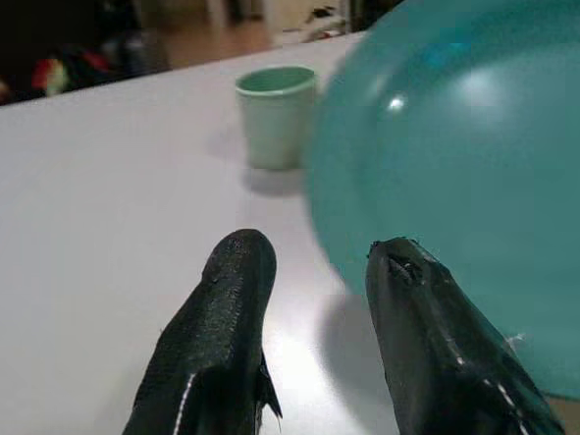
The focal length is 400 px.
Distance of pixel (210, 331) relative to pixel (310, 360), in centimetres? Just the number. 17.6
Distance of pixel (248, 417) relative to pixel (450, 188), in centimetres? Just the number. 15.4
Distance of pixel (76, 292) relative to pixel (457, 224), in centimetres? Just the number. 26.5
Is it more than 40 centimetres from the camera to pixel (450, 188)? No.
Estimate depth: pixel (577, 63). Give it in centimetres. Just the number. 18.4
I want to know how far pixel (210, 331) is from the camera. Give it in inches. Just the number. 2.5
